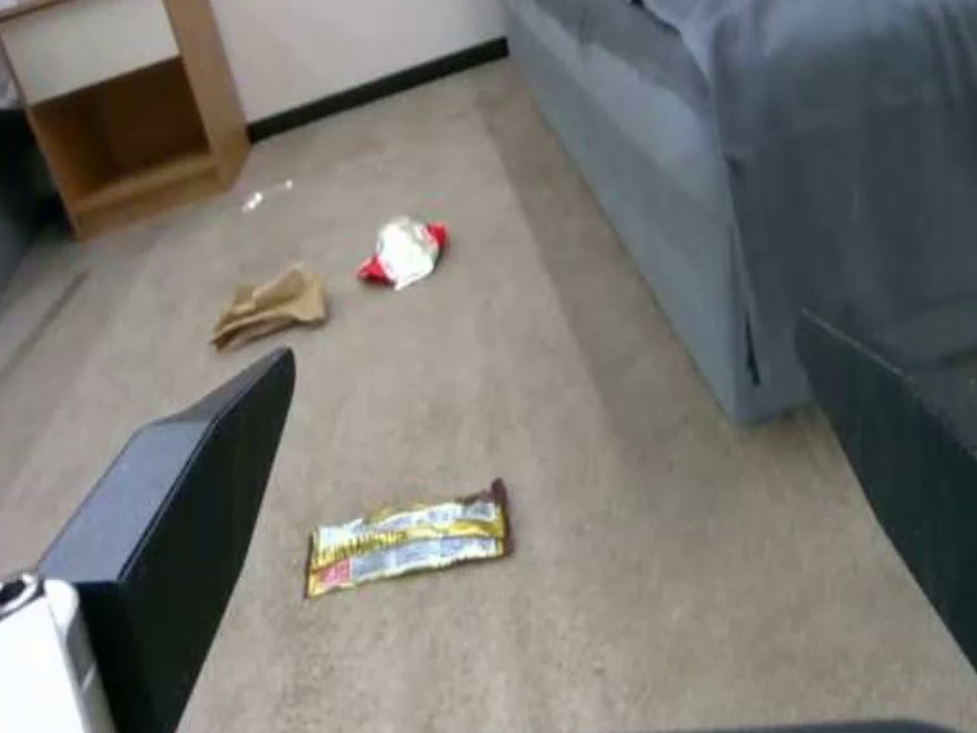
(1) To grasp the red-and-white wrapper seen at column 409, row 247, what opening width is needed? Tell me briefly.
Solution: Best guess: 9.9 centimeters.
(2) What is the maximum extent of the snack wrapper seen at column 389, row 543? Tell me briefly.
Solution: Around 19.8 centimeters long.
